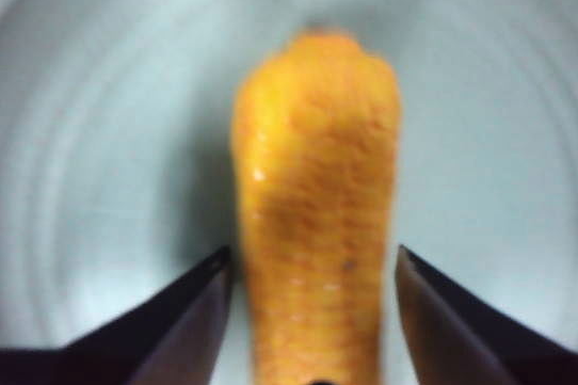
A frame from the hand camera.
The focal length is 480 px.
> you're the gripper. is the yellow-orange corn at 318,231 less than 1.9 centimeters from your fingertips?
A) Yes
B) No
B)
